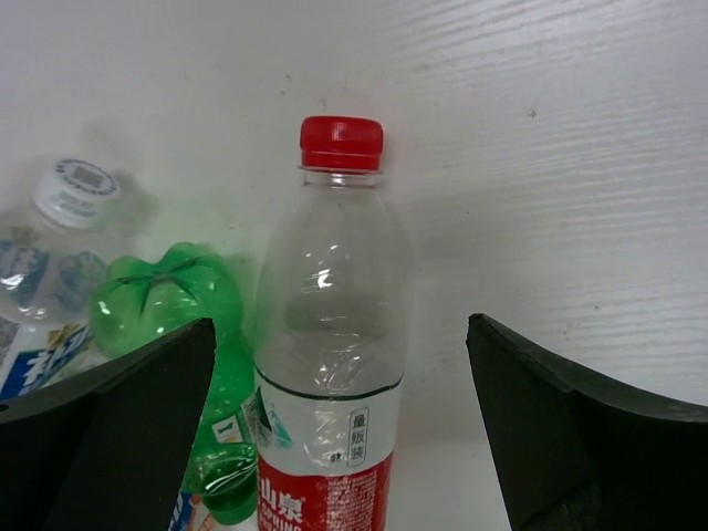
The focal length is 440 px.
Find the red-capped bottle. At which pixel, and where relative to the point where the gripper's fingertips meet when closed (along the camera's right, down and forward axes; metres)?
[329,365], offset (-0.005, 0.018, 0.018)

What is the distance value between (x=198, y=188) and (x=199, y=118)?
0.033 m

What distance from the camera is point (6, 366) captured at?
0.200m

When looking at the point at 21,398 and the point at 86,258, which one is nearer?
the point at 21,398

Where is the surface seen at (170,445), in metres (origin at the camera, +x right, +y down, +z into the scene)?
(-0.048, 0.046, 0.113)

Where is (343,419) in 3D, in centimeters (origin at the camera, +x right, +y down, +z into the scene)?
(-0.5, 5.8, 16.8)

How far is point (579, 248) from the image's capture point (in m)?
0.177

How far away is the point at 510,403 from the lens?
107mm

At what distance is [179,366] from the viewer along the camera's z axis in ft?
0.392

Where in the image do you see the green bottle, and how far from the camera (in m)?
(166, 304), 0.173 m

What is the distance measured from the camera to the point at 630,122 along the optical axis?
159 millimetres

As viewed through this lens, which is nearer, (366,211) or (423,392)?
(366,211)

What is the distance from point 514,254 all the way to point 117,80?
7.92 inches

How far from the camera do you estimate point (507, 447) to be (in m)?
0.110

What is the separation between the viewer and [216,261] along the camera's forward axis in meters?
0.189

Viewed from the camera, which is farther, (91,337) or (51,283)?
(91,337)

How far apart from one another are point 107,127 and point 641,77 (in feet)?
0.769

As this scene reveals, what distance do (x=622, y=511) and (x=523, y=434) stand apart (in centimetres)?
3.3

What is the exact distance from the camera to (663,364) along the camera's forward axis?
0.182 metres
